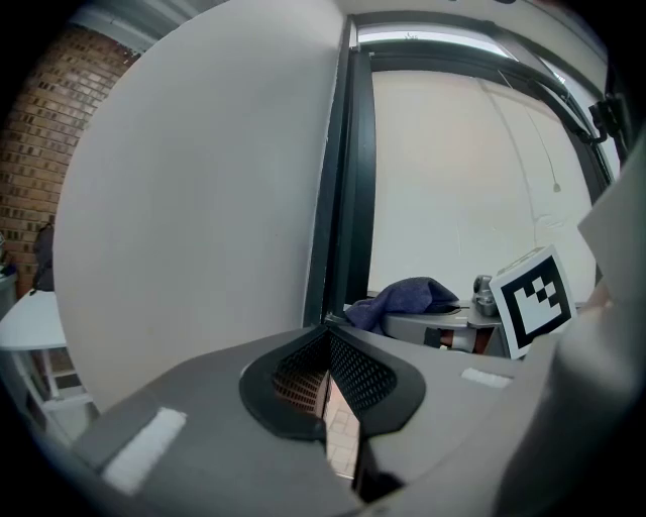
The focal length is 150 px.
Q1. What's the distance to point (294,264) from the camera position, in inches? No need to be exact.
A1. 9

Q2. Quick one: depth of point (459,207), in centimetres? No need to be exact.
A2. 24

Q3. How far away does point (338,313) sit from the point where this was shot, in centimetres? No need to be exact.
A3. 24

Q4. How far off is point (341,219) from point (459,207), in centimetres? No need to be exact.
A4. 25

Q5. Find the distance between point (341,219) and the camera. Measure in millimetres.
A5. 247

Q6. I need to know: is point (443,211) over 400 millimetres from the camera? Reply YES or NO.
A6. NO.

